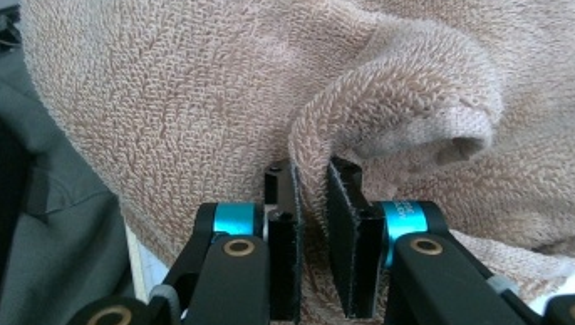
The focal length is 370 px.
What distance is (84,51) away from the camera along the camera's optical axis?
0.393 ft

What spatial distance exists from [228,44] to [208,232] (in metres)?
0.072

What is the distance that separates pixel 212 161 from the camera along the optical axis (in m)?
0.116

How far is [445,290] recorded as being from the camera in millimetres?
58

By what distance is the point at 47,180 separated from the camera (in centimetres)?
25.6

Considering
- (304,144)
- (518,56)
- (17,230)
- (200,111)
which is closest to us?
(304,144)

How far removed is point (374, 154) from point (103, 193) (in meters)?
0.214

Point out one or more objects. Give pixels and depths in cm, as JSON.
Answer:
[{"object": "towel", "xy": [193, 101], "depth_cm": 11.9}]

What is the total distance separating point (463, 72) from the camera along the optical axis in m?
0.103

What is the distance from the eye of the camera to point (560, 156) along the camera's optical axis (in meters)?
0.122

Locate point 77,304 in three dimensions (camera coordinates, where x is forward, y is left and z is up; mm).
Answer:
(219, 132, -89)

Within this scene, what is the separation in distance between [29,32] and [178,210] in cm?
8.9

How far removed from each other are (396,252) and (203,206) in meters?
0.044

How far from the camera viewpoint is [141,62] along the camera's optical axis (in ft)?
0.381

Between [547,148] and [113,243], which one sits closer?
[547,148]

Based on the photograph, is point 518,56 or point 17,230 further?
point 17,230

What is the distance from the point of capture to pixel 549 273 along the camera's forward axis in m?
0.107

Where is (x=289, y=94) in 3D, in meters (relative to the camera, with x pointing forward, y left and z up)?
(0.130, 0.000, 0.024)
